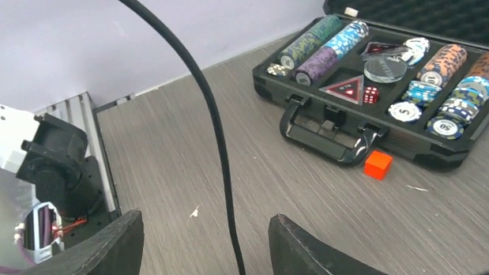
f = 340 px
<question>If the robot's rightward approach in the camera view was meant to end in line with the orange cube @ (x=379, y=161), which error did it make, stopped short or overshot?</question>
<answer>Stopped short.</answer>
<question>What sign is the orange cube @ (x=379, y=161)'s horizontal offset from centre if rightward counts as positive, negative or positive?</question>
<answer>Positive.</answer>
